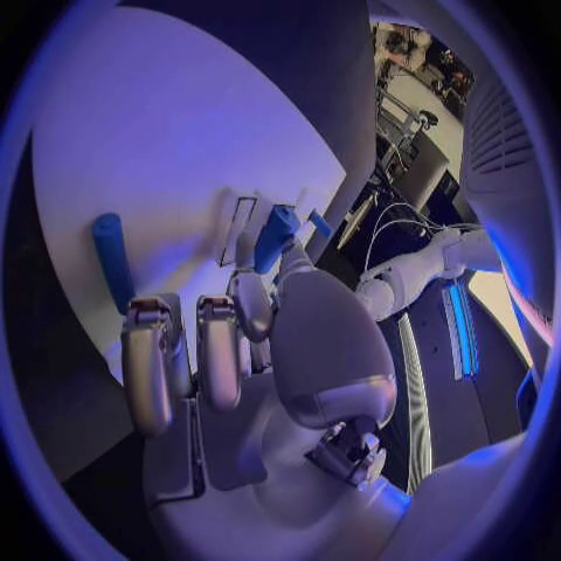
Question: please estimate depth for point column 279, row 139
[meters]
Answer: 0.107

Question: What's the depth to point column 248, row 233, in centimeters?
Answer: 13.0

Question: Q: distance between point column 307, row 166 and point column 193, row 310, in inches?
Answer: 7.1

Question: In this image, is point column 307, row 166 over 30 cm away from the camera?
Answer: No.

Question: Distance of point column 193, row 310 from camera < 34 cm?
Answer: Yes.

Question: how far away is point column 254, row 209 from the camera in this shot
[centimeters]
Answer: 11.7

